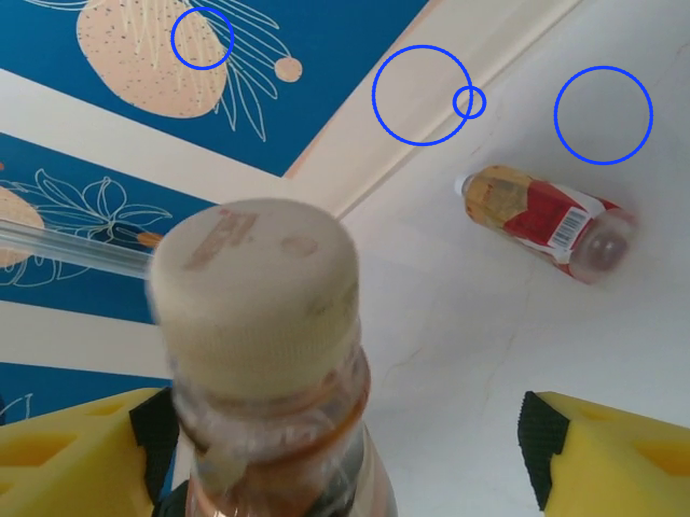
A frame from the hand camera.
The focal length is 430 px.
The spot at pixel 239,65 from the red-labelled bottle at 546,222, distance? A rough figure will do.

Going straight from the spot at pixel 239,65 to the red-labelled bottle at 546,222 covers 399 millimeters.

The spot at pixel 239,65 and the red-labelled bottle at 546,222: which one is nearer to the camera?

Depth-wise, of the spot at pixel 239,65 and the red-labelled bottle at 546,222, the nearer is the red-labelled bottle at 546,222.

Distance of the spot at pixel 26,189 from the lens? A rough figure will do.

In this image, the depth of the spot at pixel 26,189 is roughly 701 millimeters.

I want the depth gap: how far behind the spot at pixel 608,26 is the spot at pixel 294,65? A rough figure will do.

The depth of the spot at pixel 294,65 exceeds that of the spot at pixel 608,26 by 110 millimeters.

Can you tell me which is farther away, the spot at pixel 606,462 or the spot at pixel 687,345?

Comparing how far the spot at pixel 606,462 and the spot at pixel 687,345 are from the camera, the farther is the spot at pixel 687,345.

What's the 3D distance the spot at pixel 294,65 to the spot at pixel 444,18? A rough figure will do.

The straight-line distance between the spot at pixel 294,65 and the spot at pixel 444,18 is 183 millimeters.

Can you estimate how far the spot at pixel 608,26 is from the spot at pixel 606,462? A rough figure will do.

The spot at pixel 606,462 and the spot at pixel 608,26 sit about 484 millimeters from each other.

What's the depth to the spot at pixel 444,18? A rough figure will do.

Along the camera's viewing axis, the spot at pixel 444,18 is 475 millimeters out.

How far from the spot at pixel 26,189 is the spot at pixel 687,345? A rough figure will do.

Measured point to point, the spot at pixel 687,345 and the spot at pixel 26,189 are 890 millimeters apart.

